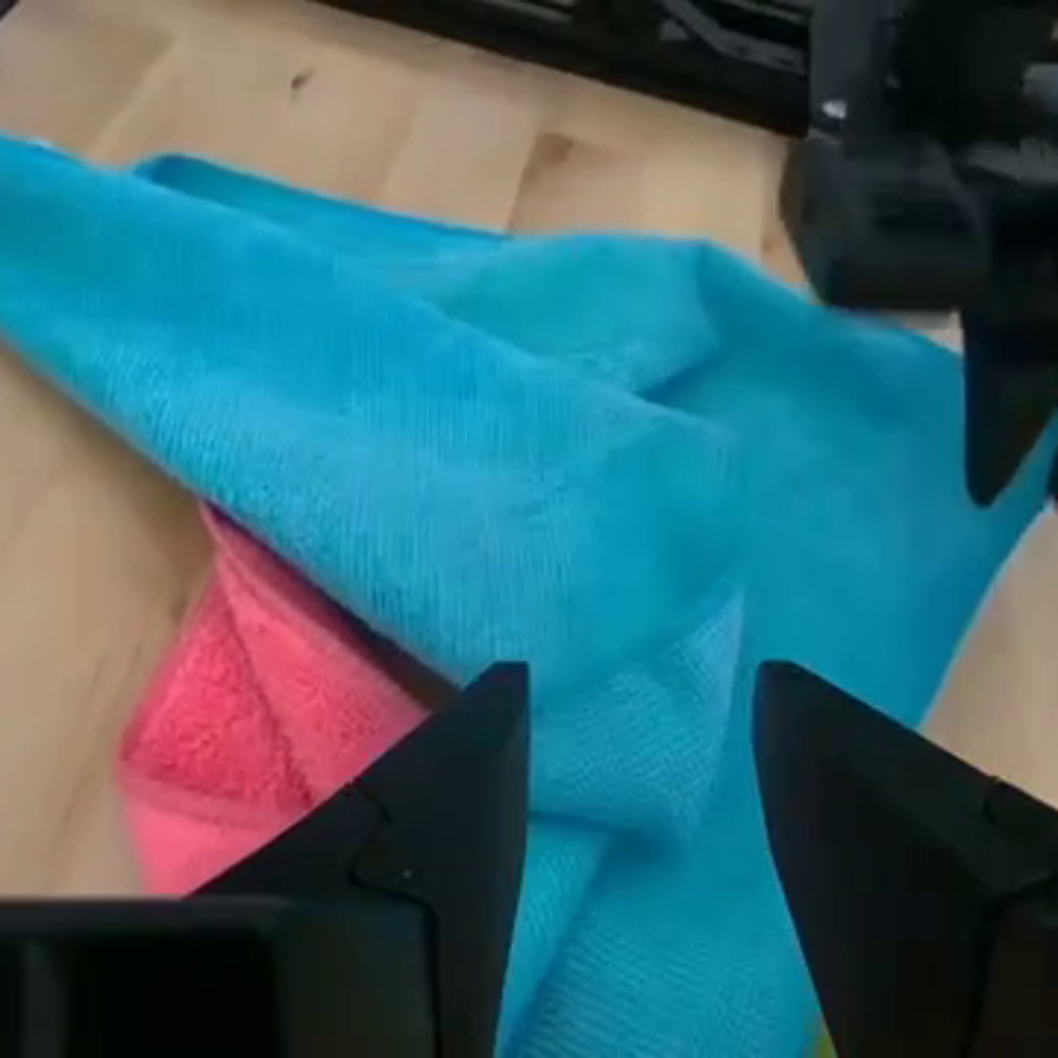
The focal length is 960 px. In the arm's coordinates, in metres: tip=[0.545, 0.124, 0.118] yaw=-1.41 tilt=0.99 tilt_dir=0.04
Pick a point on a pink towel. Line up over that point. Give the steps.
Pink towel: pixel (268, 715)
Spot straight below the gripper: (509, 942)
Gap right in the image ~ -0.058 m
Gap up in the image ~ 0.043 m
Image right, in the arm's axes = (cos(yaw), sin(yaw)) = (cos(-1.41), sin(-1.41)) = (0.160, -0.987)
Image up, in the arm's axes = (-sin(yaw), cos(yaw)) = (0.987, 0.160)
Move = gap right * image right + gap up * image up = -0.058 * (0.160, -0.987) + 0.043 * (0.987, 0.160) = (0.033, 0.064) m
Goal = tip + move = (0.545, 0.124) + (0.033, 0.064) = (0.578, 0.188) m
Distance to move = sqrt(0.033**2 + 0.064**2) = 0.072 m
Lined up to begin with (within 0.02 m)? 0.072 >= 0.02, so no
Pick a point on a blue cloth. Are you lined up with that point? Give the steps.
Blue cloth: pixel (595, 459)
Spot straight below the gripper: (509, 942)
Gap right in the image ~ 0.012 m
Gap up in the image ~ 0.107 m
Image right, in the arm's axes = (cos(yaw), sin(yaw)) = (cos(-1.41), sin(-1.41)) = (0.160, -0.987)
Image up, in the arm's axes = (-sin(yaw), cos(yaw)) = (0.987, 0.160)
Move = gap right * image right + gap up * image up = 0.012 * (0.160, -0.987) + 0.107 * (0.987, 0.160) = (0.108, 0.005) m
Goal = tip + move = (0.545, 0.124) + (0.108, 0.005) = (0.653, 0.129) m
Distance to move = sqrt(0.108**2 + 0.005**2) = 0.108 m
Lined up (within 0.02 m)? 0.108 >= 0.02, so no
